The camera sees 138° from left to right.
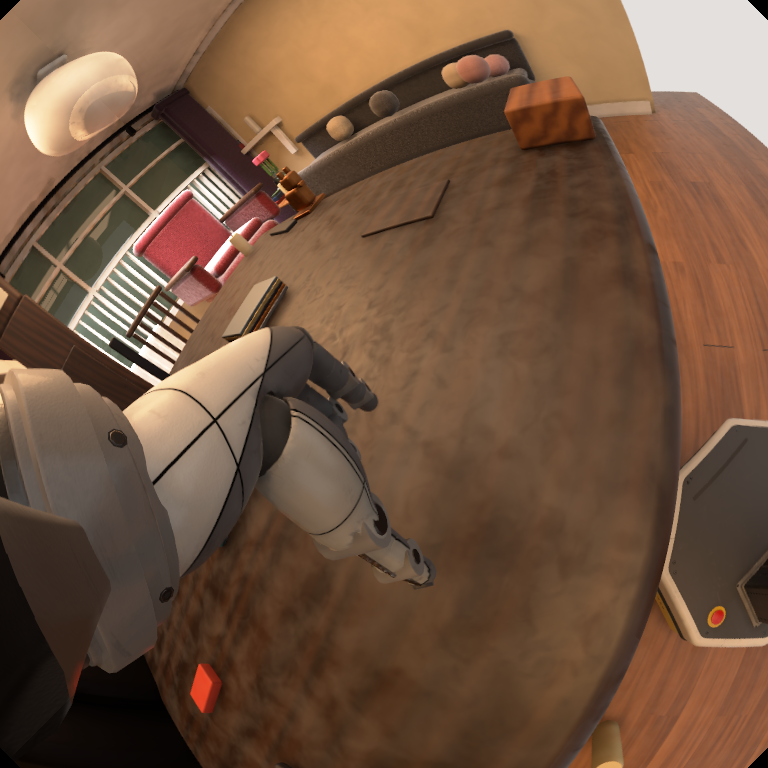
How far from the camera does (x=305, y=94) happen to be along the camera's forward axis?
8.108ft

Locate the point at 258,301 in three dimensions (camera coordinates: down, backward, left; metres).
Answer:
(-0.166, -0.593, 0.252)

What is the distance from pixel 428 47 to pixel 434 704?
3654 millimetres

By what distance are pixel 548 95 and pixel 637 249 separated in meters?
0.38

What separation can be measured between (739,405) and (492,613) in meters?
1.14

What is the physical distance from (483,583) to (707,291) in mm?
1434

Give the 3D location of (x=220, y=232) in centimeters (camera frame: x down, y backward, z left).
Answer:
(-171.5, -300.3, 185.1)

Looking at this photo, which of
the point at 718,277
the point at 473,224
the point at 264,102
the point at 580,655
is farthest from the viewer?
the point at 264,102

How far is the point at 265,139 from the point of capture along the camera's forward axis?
3.18m

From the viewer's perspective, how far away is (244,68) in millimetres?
2150

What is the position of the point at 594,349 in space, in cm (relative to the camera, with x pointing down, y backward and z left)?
(-2.9, -22.3, -17.4)

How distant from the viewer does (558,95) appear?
0.32 meters

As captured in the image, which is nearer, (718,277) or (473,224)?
(473,224)

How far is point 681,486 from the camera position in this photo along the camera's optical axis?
18.06 inches

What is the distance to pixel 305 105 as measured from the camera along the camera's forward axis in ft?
8.58

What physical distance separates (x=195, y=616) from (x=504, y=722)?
0.42 m

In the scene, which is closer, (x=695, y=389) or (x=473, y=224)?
(x=473, y=224)

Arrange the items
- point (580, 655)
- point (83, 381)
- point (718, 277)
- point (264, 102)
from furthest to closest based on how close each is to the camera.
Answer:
point (264, 102) → point (83, 381) → point (718, 277) → point (580, 655)

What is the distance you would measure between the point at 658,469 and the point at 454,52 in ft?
10.62

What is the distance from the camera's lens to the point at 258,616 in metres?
0.27

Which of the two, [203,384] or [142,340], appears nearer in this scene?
[203,384]

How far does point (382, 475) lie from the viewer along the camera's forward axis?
0.922ft

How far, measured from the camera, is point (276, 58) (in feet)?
6.65
